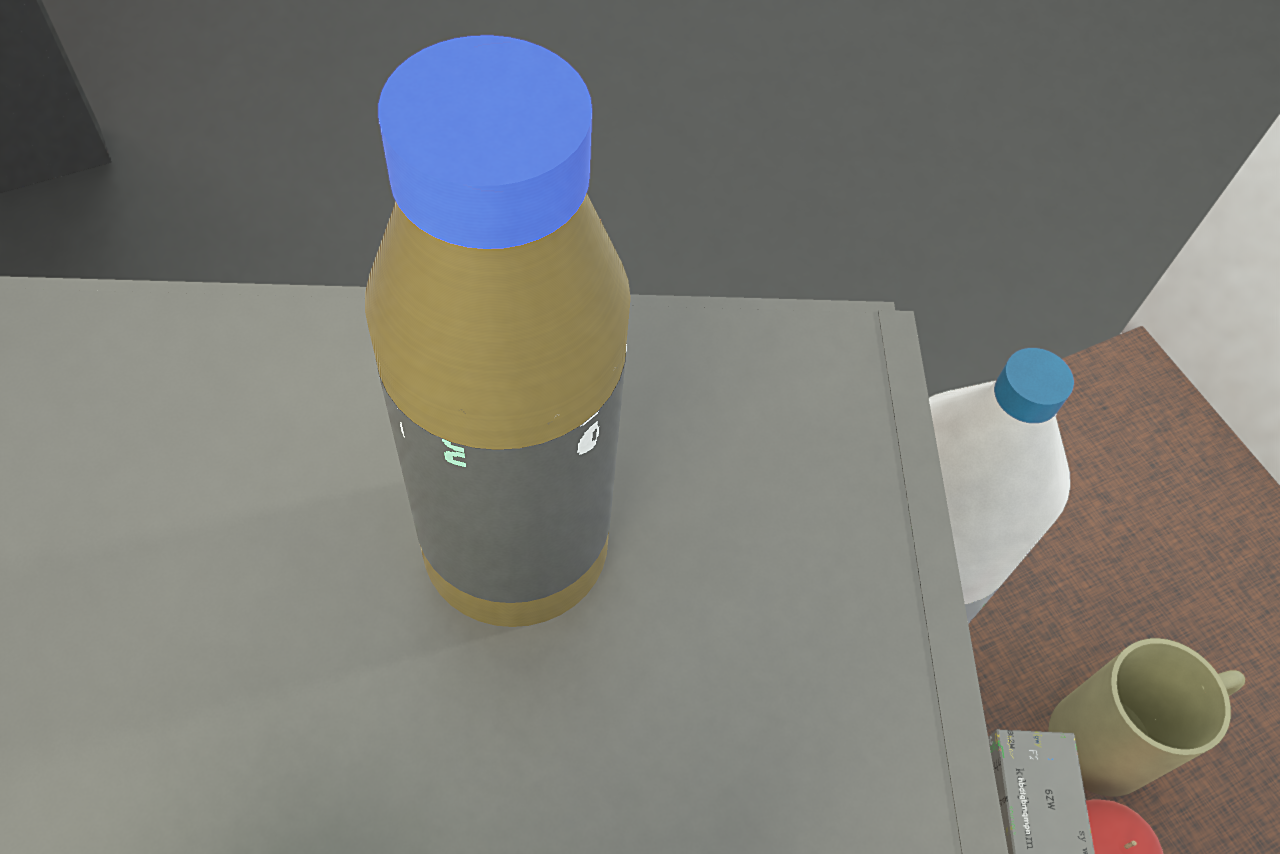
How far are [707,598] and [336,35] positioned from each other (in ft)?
6.094

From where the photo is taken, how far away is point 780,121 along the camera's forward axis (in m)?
1.871

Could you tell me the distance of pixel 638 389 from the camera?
0.305m

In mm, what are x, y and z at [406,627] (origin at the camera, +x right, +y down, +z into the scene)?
(-55, 47, 266)

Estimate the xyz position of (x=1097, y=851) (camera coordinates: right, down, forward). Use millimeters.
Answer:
(260, 241, 641)

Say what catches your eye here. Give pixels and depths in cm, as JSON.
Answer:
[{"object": "bottle", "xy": [499, 326], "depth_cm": 17.5}]

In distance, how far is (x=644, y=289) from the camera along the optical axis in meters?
1.669

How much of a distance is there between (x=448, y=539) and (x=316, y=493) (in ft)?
0.212

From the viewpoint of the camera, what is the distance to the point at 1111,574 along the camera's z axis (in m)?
0.795

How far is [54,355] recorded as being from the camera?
0.981ft

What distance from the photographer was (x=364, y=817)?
0.244 m

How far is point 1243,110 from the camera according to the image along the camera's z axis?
1.959m

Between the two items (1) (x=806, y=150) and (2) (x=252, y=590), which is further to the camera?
(1) (x=806, y=150)

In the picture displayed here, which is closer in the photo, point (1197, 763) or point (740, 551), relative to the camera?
point (740, 551)

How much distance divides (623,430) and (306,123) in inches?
65.50

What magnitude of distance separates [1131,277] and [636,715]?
1.694 metres

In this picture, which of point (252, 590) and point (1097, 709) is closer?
point (252, 590)

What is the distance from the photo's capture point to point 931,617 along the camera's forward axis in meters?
0.276
